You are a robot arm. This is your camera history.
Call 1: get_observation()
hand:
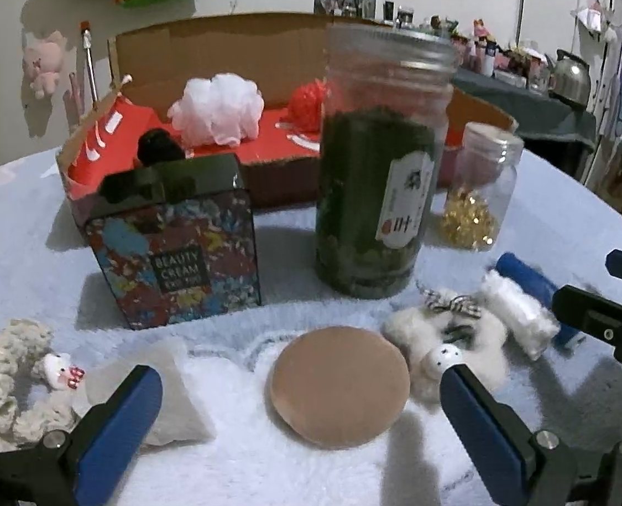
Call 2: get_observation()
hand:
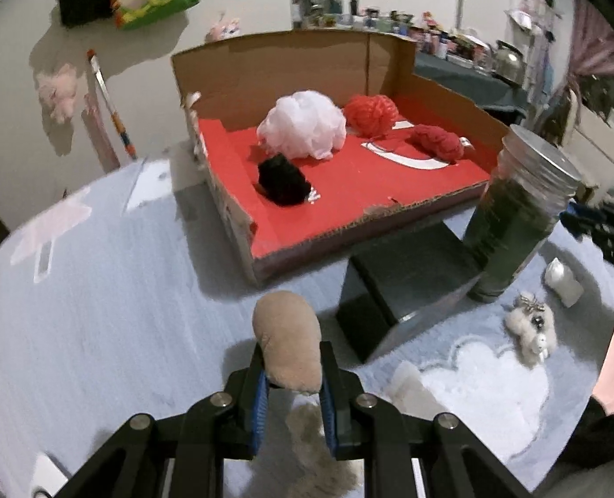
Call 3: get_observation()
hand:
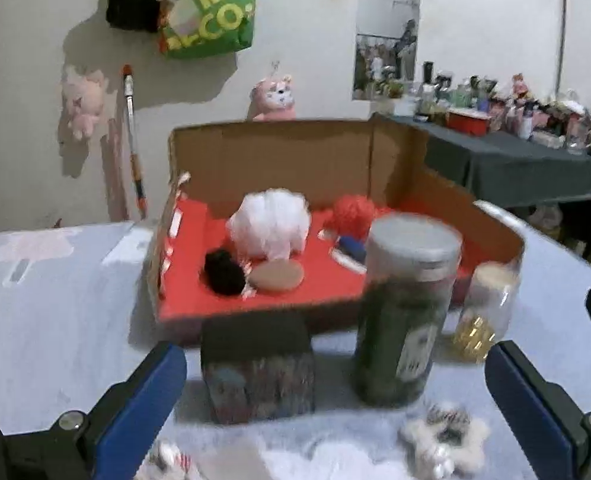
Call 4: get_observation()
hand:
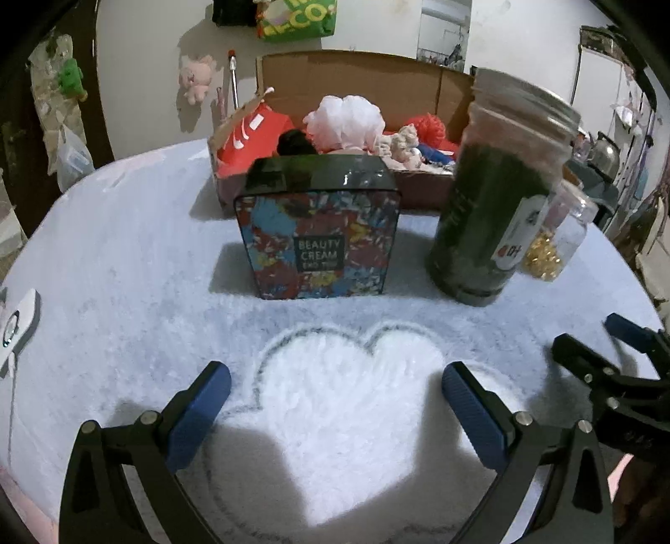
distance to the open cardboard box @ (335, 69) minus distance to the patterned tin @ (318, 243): 16.7cm
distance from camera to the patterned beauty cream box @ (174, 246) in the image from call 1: 12.9cm
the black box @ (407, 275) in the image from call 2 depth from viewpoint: 12.1cm
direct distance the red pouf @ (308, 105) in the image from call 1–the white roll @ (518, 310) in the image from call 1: 29.4cm
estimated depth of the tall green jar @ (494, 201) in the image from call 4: 9.7cm
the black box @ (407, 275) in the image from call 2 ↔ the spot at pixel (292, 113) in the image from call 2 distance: 20.6cm
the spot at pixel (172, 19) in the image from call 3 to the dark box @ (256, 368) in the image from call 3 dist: 119.4cm
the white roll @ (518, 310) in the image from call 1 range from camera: 14.4cm
